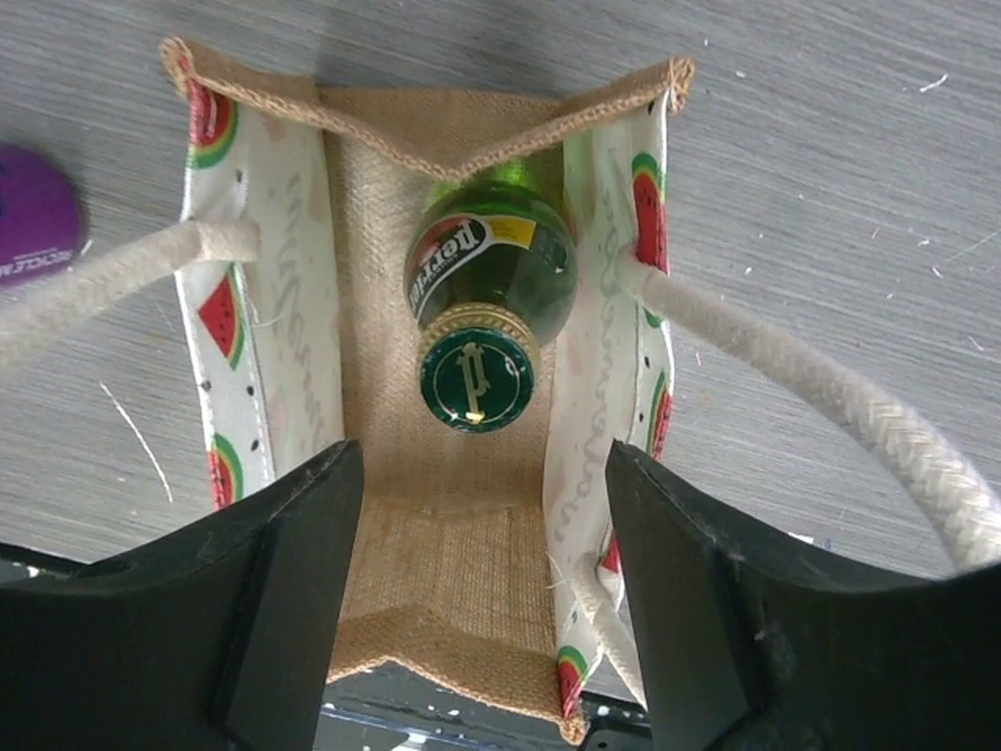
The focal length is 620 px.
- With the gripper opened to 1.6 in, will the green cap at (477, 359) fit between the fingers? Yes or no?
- yes
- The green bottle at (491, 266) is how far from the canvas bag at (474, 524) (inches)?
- 6.6 in
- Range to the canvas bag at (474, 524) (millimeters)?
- 305 mm
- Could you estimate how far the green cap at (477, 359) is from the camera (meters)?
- 0.131 m
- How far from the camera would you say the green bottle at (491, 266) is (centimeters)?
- 17.4 cm
